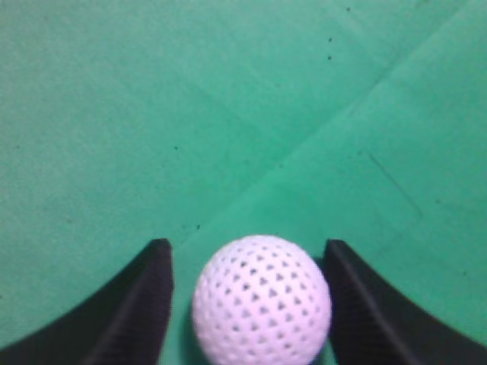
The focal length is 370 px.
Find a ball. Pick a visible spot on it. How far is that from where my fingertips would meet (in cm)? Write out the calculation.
Where the fingertips would meet: pixel (250, 268), depth ≈ 12.0 cm
Ball: pixel (262, 303), depth ≈ 9.2 cm
Forward = object depth − fingertip depth = 9.2 − 12.0 = -2.8 cm
Right of the fingertips ≈ 0.2 cm
Down from the fingertips ≈ 0.1 cm
Distance = √(forward² + right² + down²) = √((-2.8)² + 0.2² + 0.1²) = 2.8 cm
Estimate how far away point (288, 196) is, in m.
0.130
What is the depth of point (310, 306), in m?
0.095
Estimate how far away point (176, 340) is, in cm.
12.9
